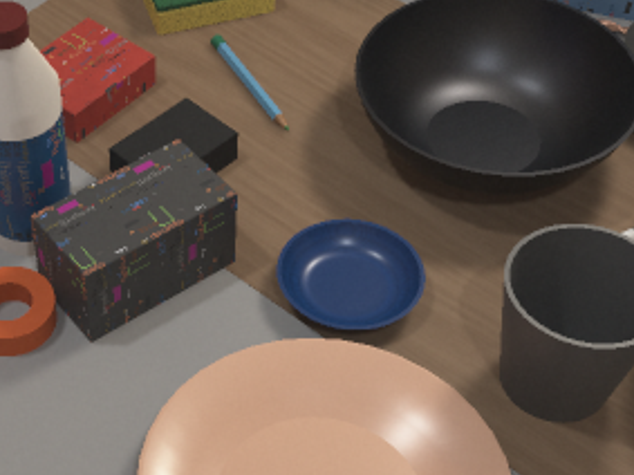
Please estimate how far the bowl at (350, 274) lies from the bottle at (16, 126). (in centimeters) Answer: It's about 24.2 centimeters.
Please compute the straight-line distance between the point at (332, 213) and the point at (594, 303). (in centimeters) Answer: ~18.7 centimeters
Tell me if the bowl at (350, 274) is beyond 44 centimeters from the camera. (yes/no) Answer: yes
